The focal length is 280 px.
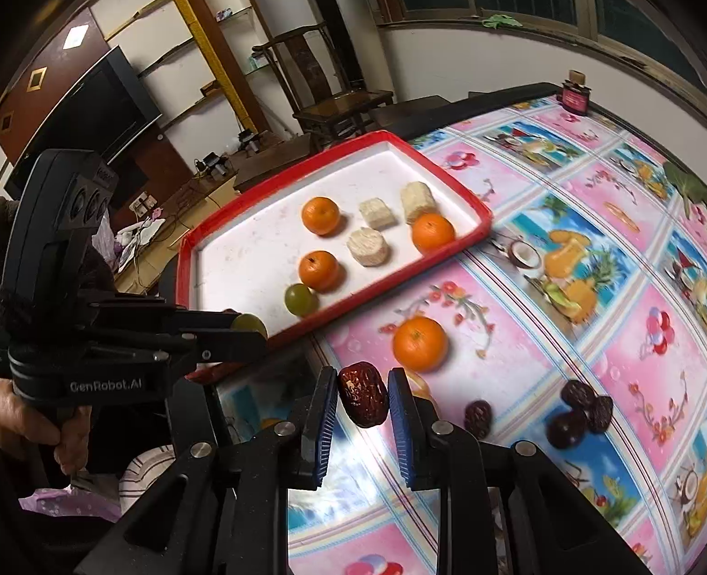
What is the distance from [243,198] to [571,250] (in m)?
0.366

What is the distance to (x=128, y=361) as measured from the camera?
79mm

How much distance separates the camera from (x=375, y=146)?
33.2cm

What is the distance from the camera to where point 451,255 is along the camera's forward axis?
215mm

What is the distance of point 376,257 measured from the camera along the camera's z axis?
0.753ft

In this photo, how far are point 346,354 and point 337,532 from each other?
0.441 feet

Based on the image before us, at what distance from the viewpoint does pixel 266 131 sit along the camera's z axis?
167.5 centimetres

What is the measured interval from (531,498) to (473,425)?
0.369 feet

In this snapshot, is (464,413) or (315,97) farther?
(315,97)

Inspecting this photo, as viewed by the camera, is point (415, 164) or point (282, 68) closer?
point (415, 164)

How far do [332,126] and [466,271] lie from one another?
127.8 cm

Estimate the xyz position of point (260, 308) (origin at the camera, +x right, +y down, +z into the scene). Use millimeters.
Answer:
(-86, 19, 249)

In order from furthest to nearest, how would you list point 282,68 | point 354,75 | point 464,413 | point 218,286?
point 354,75 → point 282,68 → point 218,286 → point 464,413

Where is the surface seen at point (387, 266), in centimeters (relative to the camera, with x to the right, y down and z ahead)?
(2.9, -1.8, 23.7)

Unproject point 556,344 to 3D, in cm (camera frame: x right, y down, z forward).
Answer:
(14.9, 3.9, 16.3)

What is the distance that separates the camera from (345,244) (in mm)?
262

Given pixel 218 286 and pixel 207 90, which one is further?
pixel 207 90

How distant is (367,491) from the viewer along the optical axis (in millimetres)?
147

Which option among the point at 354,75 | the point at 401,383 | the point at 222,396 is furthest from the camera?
the point at 354,75

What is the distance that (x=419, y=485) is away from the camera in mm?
64

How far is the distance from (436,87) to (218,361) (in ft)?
6.529

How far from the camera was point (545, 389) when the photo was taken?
0.490ft

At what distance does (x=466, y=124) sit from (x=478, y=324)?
33.2 cm
